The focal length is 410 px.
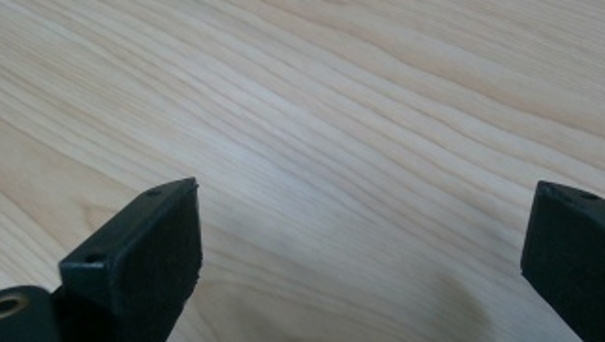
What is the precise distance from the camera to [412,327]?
0.109 meters

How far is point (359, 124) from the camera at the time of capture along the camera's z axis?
145mm

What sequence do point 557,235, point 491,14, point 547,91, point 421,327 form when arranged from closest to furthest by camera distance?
1. point 557,235
2. point 421,327
3. point 547,91
4. point 491,14

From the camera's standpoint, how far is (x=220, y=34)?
0.173 meters

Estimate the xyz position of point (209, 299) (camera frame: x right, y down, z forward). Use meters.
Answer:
(-0.026, 0.037, 0.116)

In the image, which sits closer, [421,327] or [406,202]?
[421,327]

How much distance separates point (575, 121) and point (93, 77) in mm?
181

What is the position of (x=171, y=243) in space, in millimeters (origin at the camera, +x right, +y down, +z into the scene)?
(-25, 14, 80)

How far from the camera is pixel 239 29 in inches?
6.85

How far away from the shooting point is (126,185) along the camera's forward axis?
0.450 ft

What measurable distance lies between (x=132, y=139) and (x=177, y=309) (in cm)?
8.2

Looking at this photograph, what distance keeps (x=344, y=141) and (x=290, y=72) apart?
0.038 meters

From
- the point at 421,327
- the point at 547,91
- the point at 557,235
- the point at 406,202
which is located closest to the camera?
the point at 557,235

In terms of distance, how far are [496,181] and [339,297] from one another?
2.55 inches

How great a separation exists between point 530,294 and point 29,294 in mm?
118

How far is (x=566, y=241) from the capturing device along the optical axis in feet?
0.257

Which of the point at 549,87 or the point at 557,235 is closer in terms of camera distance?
the point at 557,235

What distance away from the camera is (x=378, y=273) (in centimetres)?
11.7

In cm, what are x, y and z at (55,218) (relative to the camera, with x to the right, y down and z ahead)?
(-7.8, 1.5, 13.1)

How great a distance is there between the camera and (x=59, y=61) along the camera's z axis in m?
0.168

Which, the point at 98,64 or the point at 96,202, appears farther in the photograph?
the point at 98,64

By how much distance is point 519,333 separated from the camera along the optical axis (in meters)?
0.107
